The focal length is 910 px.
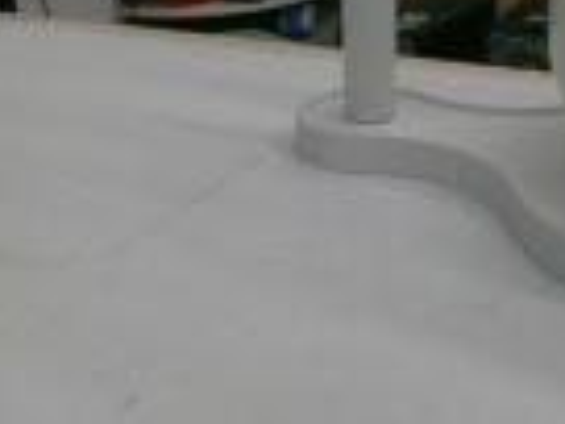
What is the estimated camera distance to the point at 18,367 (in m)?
0.232

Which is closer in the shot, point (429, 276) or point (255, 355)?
point (255, 355)

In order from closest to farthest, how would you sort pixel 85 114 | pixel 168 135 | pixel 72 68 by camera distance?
pixel 168 135, pixel 85 114, pixel 72 68

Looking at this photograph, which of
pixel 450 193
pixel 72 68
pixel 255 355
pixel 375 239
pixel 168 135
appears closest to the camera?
pixel 255 355

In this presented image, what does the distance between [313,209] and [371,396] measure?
0.344ft

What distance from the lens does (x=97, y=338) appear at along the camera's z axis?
0.242 metres

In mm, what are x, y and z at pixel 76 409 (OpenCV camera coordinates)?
(-50, 47, 215)

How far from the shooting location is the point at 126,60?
0.492m

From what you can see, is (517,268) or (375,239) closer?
(517,268)

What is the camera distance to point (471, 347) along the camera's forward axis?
233 mm

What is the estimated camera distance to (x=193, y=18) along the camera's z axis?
2.977m

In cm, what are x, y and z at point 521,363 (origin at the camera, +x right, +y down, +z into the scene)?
(5.8, 3.7, 22.5)

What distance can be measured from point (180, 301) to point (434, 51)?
1.511 metres

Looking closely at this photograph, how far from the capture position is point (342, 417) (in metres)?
0.209

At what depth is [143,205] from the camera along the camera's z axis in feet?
1.046

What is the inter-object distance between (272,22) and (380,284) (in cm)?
290.2

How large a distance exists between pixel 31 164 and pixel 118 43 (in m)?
0.187

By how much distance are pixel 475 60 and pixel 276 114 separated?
1.481 metres

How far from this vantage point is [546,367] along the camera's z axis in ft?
0.732

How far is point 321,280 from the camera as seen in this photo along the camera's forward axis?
0.267 meters

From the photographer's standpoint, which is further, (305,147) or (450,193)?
(305,147)

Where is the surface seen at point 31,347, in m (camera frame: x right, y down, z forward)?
(-0.068, 0.036, 0.241)

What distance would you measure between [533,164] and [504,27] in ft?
5.088
